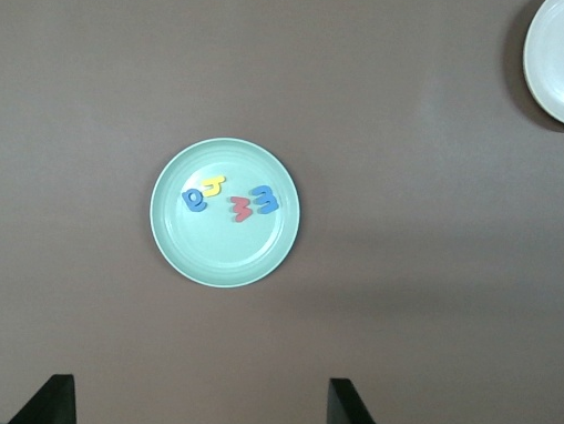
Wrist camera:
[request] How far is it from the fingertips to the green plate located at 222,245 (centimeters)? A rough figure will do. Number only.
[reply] 43
